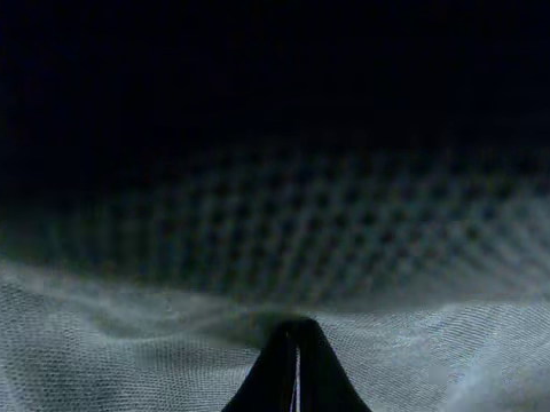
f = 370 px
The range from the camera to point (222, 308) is 9.2 cm.
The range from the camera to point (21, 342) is 8.8 cm.
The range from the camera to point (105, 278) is 8.5 cm.
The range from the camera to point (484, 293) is 9.7 cm.
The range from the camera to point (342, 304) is 9.4 cm.
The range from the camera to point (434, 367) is 11.2 cm.
